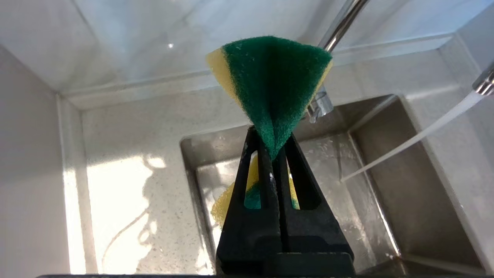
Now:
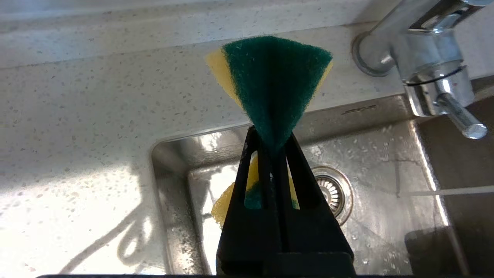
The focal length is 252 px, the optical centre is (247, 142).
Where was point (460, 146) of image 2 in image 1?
[373, 144]
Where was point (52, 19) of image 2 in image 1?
[136, 84]
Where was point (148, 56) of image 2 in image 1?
[175, 98]
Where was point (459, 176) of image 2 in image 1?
[376, 164]
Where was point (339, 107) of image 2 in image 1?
hidden
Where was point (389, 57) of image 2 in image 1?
hidden
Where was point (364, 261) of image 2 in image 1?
hidden
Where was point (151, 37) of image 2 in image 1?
[177, 89]
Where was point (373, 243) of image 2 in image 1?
hidden
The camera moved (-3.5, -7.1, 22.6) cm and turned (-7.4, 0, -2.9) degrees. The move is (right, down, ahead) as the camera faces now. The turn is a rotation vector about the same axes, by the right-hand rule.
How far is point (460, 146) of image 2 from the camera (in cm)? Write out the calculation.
In image 1: (373, 144)
Lens distortion: small
Without the rotation = (373, 144) rotated by (7.4, 0, 2.9) degrees = (374, 118)
Shift in x = 374 - 460 = -86 px
Pixels from centre = 374 - 247 = 127 px
Depth = (focal length · move right - pixels from centre · move ahead) / shift = (252 · (-3.5) - 127 · 22.6) / (-86) = (-882 - 2870.2) / (-86) = -3752.2 / (-86) = 43.6 cm
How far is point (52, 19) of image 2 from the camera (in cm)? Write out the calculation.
In image 1: (136, 84)
Lens distortion: small
Without the rotation = (136, 84) rotated by (7.4, 0, 2.9) degrees = (135, 43)
Shift in x = 135 - 52 = 83 px
Pixels from centre = 135 - 247 = -112 px
Depth = (focal length · move right - pixels from centre · move ahead) / shift = (252 · (-3.5) - (-112) · 22.6) / 83 = (-882 - (-2531.2)) / 83 = 1649.2 / 83 = 19.9 cm
